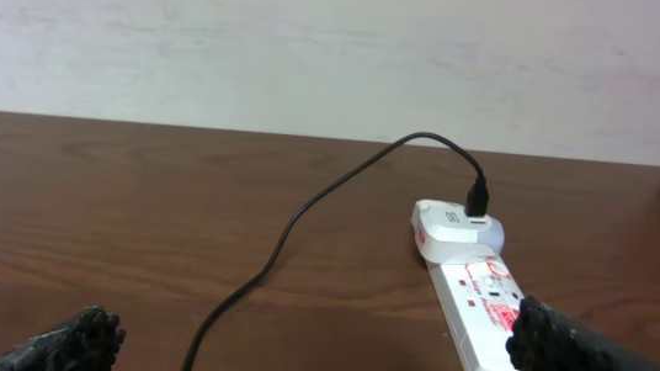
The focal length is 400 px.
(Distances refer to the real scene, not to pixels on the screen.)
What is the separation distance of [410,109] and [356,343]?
40.0 cm

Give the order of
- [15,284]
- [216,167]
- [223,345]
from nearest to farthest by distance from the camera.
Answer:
[223,345] → [15,284] → [216,167]

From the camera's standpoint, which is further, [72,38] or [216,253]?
[72,38]

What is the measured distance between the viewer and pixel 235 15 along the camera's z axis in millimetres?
538

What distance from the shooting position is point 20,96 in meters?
0.579

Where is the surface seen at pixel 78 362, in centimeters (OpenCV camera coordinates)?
(-5.1, 3.6, 7.6)

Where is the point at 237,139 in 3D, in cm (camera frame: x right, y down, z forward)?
(-13.9, -6.7, 58.8)

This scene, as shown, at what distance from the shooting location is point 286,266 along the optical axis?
35.8cm

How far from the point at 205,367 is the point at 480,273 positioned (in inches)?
8.92

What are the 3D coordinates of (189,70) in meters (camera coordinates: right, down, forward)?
(-0.205, -0.166, 0.571)

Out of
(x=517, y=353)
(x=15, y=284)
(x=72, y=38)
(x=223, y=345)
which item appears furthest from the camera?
(x=72, y=38)

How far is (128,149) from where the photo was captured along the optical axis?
52.8 cm

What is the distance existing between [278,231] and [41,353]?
337 millimetres

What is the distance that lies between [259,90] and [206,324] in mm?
385

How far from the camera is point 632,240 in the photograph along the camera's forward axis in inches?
17.82

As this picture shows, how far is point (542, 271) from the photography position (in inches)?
15.40

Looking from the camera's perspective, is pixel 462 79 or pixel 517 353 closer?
pixel 517 353

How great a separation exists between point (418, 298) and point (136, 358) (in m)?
0.223

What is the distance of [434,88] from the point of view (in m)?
0.593

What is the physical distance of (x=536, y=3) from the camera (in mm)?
540

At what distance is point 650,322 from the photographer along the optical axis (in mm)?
348

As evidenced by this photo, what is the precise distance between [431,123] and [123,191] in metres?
0.438

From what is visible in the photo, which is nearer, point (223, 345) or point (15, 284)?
point (223, 345)
